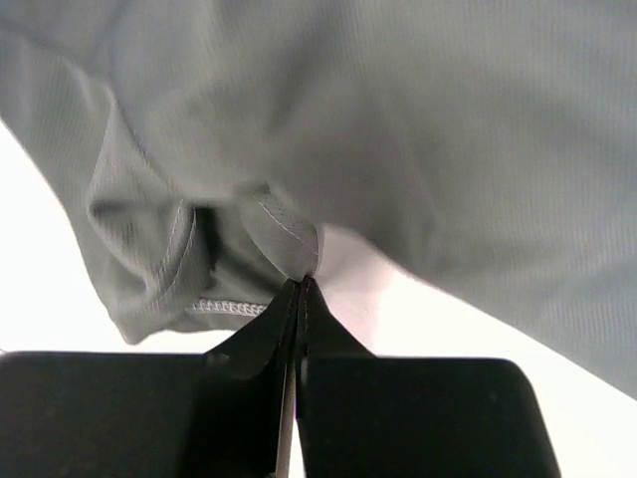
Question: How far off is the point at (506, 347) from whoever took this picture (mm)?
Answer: The estimated depth of the point at (506, 347) from the camera is 146 mm.

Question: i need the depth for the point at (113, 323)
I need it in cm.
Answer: The camera is separated from the point at (113, 323) by 17.0 cm.

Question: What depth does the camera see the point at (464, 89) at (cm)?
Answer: The camera sees the point at (464, 89) at a depth of 11.4 cm.

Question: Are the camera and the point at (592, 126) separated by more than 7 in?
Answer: No.

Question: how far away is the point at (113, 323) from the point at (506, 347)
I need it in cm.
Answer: distance from the point at (506, 347) to the point at (113, 323) is roughly 16.2 cm

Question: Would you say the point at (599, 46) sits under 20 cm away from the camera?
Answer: Yes.

